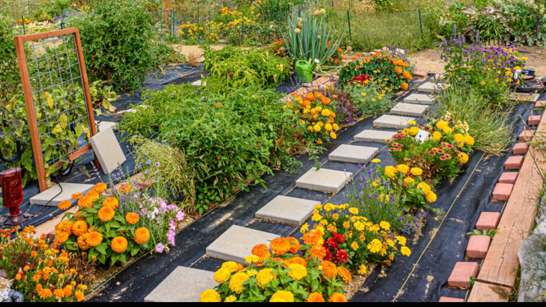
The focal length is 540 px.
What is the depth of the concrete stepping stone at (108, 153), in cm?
417.2
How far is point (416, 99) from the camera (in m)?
5.943
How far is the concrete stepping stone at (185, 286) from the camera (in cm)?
271.9
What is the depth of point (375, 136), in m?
4.840
